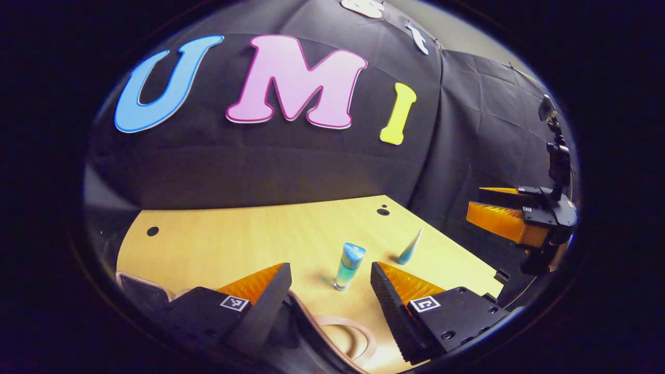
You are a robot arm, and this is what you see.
How far into the scene is the blue bottle seen at (348, 266), counting from the camera?
(A) 549 mm (B) 116 mm (C) 252 mm
Answer:
C
How far into the scene is the surface at (305, 278), counting from the camera?
(A) 314 mm (B) 120 mm (C) 508 mm (D) 194 mm
Answer:
A
How far into the scene is the surface at (189, 205), counting from the camera?
(A) 407 mm (B) 1748 mm (C) 1076 mm (D) 662 mm
Answer:
A
How far into the scene is the wooden table seen at (234, 244), counting from the camera?
(A) 179 mm (B) 361 mm
Answer:
B
How far into the scene is the surface at (401, 190), counting from the camera?
(A) 1603 mm (B) 832 mm
Answer:
B
How far into the scene is the surface at (323, 81), counting from the camera?
(A) 378 mm (B) 669 mm (C) 213 mm
Answer:
A
Guess how far the surface at (216, 133) is from the lens.
(A) 2637 mm (B) 662 mm (C) 1321 mm (D) 332 mm
Answer:
D
Less than 280 mm between the lens and the surface at (393, 72)?
(A) No (B) Yes
Answer:
A
